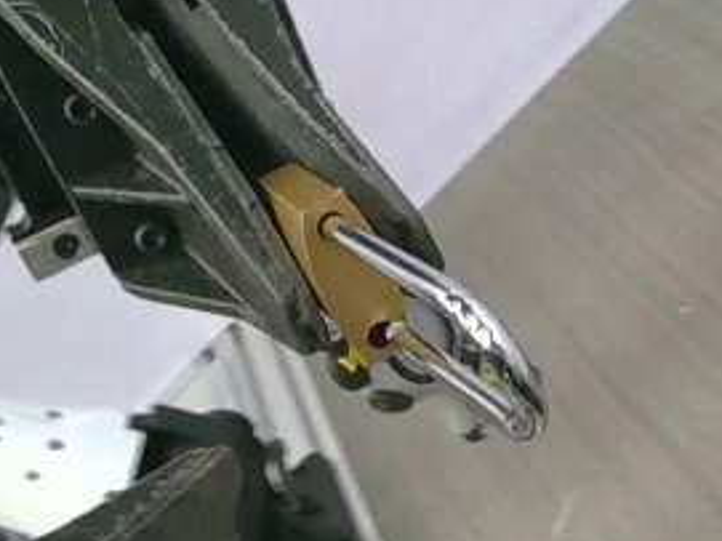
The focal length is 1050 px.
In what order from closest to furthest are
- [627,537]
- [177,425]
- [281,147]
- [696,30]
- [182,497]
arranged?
[182,497]
[281,147]
[627,537]
[177,425]
[696,30]

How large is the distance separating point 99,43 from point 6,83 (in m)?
0.035

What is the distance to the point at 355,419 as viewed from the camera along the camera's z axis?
686mm

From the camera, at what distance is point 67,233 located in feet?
0.798

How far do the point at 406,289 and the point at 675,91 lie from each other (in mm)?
530

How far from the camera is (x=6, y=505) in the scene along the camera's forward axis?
0.498 metres

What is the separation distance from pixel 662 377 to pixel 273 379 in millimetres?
345

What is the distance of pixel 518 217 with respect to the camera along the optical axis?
68.9cm

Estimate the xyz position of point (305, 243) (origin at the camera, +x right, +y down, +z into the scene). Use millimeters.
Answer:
(-8, -4, 169)

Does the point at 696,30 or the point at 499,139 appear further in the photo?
the point at 499,139

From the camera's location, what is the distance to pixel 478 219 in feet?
2.360

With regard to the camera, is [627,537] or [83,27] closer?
[83,27]

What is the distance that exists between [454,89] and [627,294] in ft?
0.977

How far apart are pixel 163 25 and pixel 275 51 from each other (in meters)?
0.026

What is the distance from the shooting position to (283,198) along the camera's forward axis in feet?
0.576

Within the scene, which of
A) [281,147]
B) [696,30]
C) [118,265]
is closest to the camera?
[281,147]

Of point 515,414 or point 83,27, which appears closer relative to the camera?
point 515,414

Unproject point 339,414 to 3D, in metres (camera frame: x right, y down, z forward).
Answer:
(-0.013, 0.096, 0.701)

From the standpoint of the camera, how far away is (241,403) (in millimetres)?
796

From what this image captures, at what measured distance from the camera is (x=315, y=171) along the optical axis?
0.186m

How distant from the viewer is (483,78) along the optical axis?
819 millimetres

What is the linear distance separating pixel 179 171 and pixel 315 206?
0.032m

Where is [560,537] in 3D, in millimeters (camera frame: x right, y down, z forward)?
(100, 134, 508)
